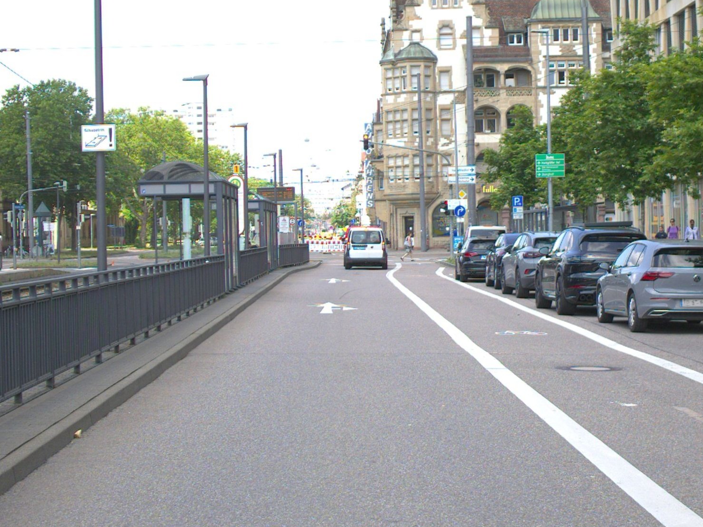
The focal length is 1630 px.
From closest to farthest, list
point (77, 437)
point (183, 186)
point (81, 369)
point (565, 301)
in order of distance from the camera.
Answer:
1. point (77, 437)
2. point (81, 369)
3. point (565, 301)
4. point (183, 186)

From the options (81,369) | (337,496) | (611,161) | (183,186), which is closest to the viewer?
(337,496)

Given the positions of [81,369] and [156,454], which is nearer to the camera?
[156,454]

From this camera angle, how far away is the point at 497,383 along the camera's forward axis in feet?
54.9

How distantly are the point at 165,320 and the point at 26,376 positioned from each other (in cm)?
915

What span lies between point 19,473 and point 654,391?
8.11 metres

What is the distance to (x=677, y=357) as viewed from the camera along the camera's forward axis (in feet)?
67.1

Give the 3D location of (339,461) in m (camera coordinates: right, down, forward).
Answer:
(-0.08, 1.33, 11.07)

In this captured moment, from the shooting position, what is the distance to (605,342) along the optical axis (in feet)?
77.5

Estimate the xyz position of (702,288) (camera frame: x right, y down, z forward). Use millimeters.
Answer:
(5334, 380, 24752)

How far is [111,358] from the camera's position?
17.3 meters

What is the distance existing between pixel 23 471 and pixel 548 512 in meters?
3.14

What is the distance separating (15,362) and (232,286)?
21.3 m

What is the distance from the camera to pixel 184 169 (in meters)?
37.5

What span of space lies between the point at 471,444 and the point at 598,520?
312 cm

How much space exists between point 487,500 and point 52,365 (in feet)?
18.2

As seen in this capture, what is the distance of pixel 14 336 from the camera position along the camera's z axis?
12391mm

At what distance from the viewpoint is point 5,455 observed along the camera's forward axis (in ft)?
34.0

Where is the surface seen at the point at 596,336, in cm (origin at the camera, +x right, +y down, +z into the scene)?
(372, 111, 2472)

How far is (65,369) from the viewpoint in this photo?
14.5 metres

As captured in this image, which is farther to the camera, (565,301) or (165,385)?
(565,301)

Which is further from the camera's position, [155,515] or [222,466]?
[222,466]

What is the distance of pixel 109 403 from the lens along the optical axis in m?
13.7
